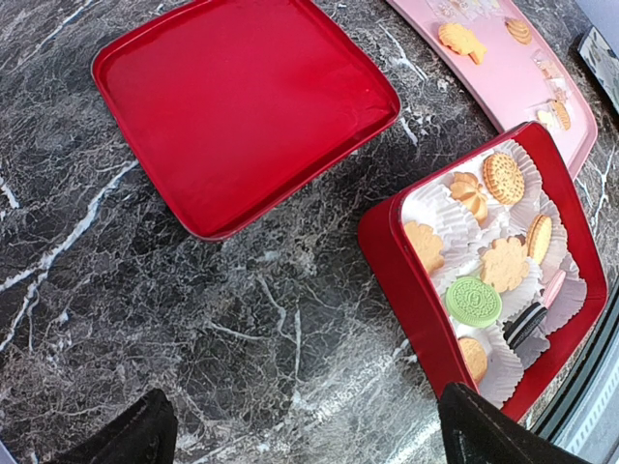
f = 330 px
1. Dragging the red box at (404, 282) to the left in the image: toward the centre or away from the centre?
toward the centre
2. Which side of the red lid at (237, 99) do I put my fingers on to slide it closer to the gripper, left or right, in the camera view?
left
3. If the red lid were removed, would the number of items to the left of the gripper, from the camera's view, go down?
yes
